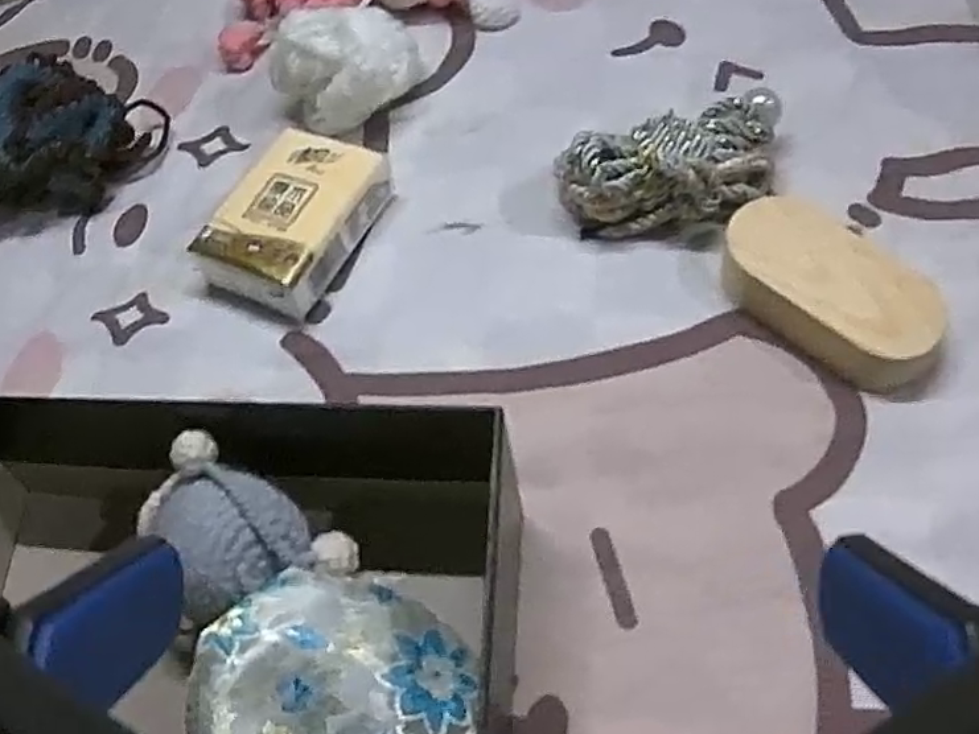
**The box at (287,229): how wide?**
7.8 cm

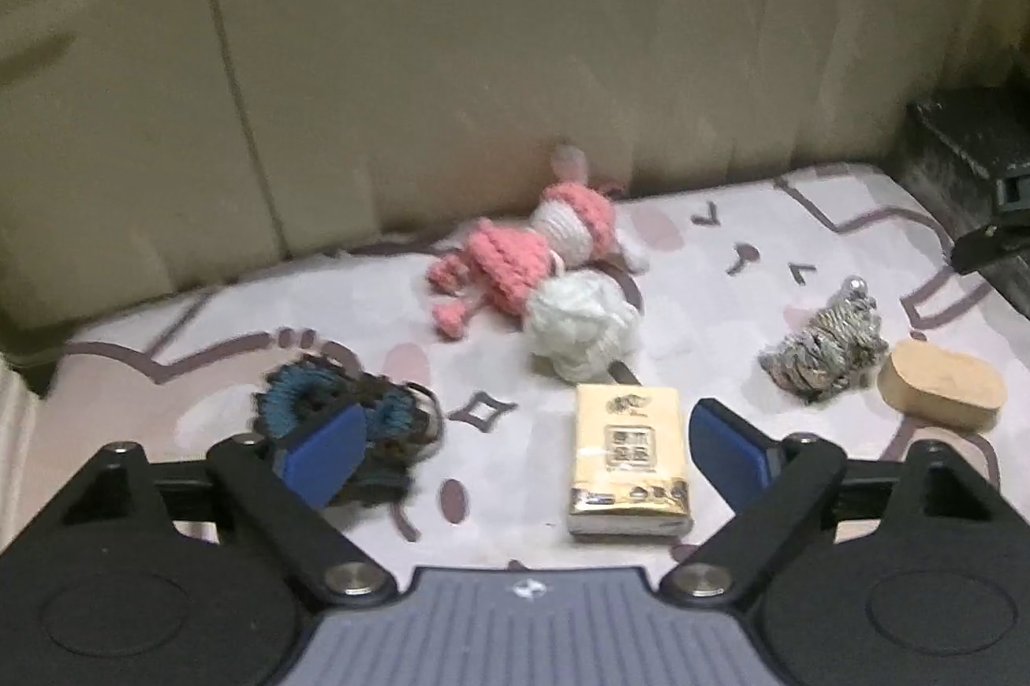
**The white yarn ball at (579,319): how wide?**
5.8 cm

